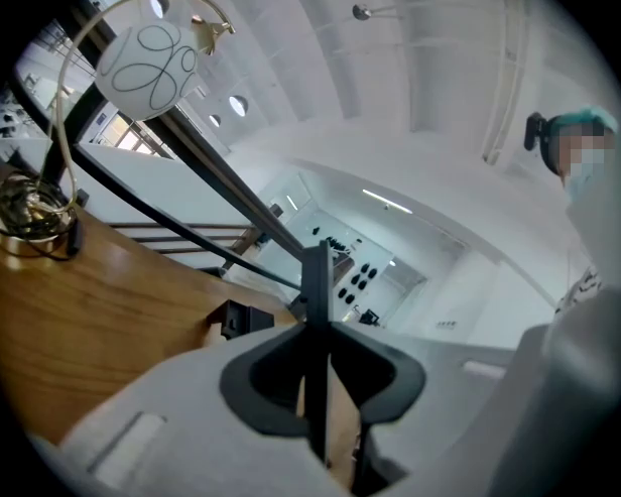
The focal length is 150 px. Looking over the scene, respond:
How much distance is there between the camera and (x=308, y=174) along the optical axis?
3675mm

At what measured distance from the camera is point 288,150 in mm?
2957

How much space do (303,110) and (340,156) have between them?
2.702 metres

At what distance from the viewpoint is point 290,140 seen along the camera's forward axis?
10.400 ft

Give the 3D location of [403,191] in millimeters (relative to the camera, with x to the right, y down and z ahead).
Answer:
(1038, -644, 1480)

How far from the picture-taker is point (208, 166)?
34.5cm

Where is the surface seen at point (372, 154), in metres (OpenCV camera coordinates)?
(0.899, -1.371, 1.919)

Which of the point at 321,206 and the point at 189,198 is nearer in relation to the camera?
the point at 189,198

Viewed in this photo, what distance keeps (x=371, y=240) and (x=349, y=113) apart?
2.985 metres

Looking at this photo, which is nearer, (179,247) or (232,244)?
(179,247)

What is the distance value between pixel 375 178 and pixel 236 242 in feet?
7.037

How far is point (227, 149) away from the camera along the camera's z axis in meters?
4.957

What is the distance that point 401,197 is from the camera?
1519 mm

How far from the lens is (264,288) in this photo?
3082mm

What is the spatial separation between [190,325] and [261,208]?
0.430 meters

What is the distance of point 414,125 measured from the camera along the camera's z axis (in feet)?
5.839

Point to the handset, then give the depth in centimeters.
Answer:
(242, 320), 27.9 centimeters

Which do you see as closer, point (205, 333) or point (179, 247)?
point (205, 333)
